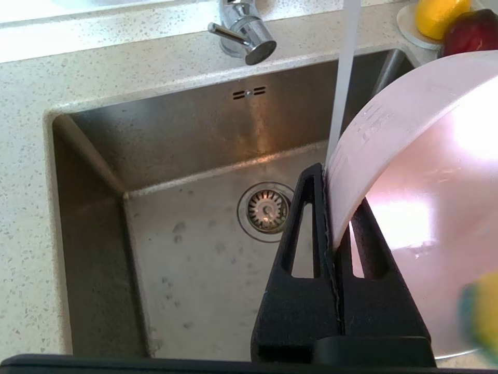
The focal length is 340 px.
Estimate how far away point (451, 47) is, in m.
0.44
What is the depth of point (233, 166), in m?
0.60
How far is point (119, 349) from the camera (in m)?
0.38
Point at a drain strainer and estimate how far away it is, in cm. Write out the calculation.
Pixel: (263, 204)
Edge pixels: (256, 239), (269, 181)
Apparent span = √((269 - 256)² + (239 - 181)²) = 59 px
True span ≈ 10.3 cm
Distance from the camera = focal length × true span / apparent span = 340 × 10.3 / 59 = 59.4 cm
